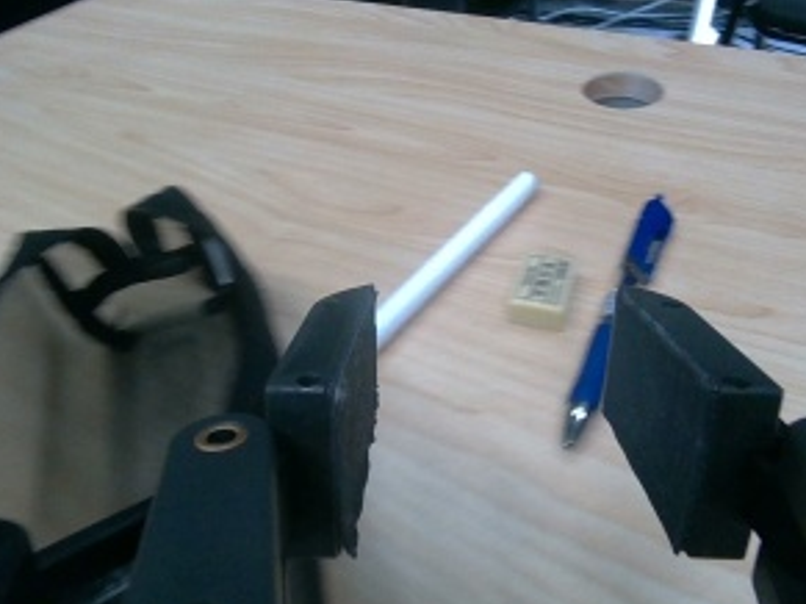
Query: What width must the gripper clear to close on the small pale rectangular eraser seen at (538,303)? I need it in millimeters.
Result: roughly 20 millimeters
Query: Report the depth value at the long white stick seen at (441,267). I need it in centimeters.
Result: roughly 26.3 centimeters
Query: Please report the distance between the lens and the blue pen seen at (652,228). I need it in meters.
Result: roughly 0.272 meters
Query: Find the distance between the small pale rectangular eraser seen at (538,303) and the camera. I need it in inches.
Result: roughly 9.4 inches
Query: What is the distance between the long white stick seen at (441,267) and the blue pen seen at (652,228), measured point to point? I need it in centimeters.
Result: roughly 9.7 centimeters
